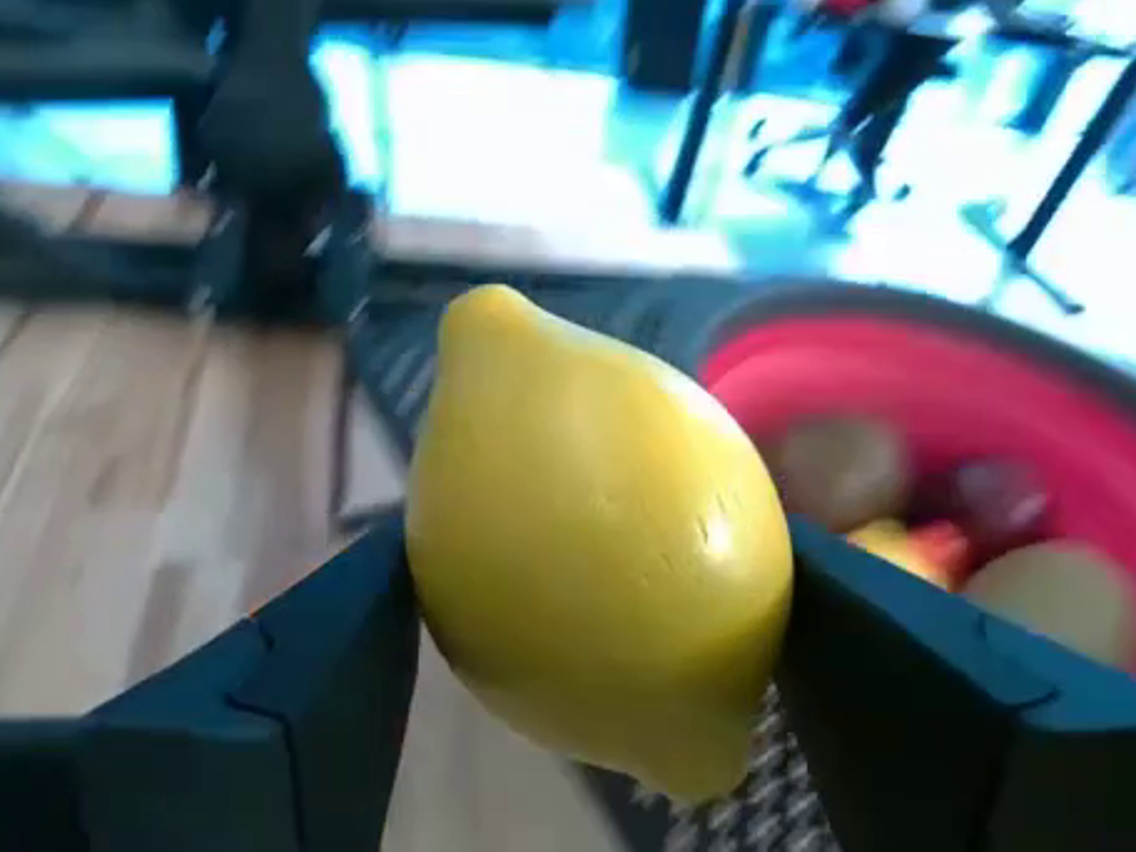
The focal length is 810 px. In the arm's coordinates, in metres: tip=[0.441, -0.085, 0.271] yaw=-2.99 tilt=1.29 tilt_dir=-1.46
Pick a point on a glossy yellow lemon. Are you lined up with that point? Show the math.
Glossy yellow lemon: pixel (599, 549)
Spot straight below the gripper: (603, 538)
Error right in the image ≈ -0.006 m
Error up in the image ≈ -0.020 m
Image right, in the arm's axes = (cos(yaw), sin(yaw)) = (cos(-2.99), sin(-2.99)) = (-0.989, -0.151)
Image up, in the arm's axes = (-sin(yaw), cos(yaw)) = (0.151, -0.989)
Move = error right × image right + error up × image up = -0.006 × (-0.989, -0.151) + (-0.020) × (0.151, -0.989) = (0.003, 0.021) m
New position = tip + move = (0.441, -0.085) + (0.003, 0.021) = (0.444, -0.064) m
Length of the move = √(0.003² + 0.021²) = 0.021 m
Lined up (within 0.02 m)? 0.021 ≥ 0.02, so no
